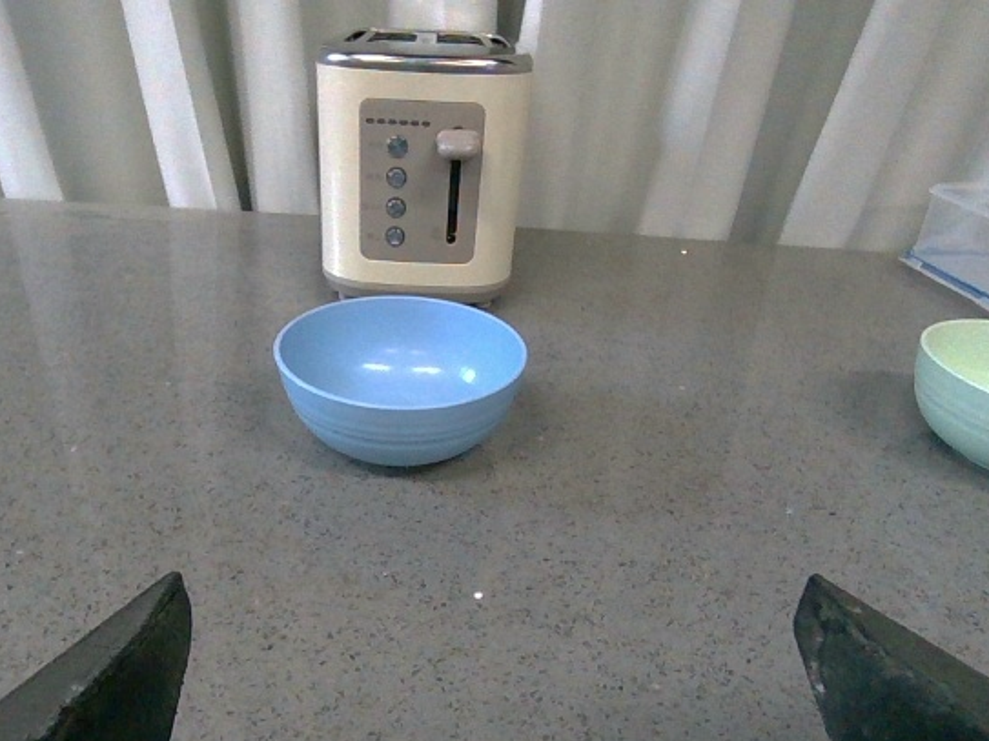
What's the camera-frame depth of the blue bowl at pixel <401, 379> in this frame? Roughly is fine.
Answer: 0.45 m
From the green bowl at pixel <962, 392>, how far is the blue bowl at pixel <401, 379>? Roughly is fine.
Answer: 0.31 m
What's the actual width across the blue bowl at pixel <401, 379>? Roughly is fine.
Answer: 0.12 m
